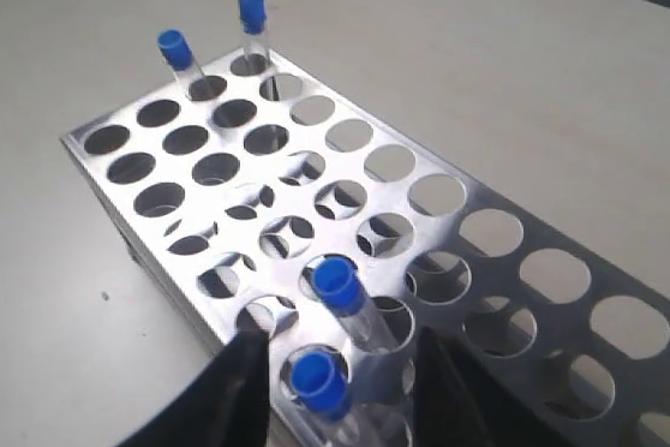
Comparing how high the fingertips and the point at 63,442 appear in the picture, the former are higher.
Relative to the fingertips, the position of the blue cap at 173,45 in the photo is higher.
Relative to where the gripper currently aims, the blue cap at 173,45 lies 72 mm to the left and 50 mm up.
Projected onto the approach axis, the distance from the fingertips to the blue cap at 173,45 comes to 162 mm.
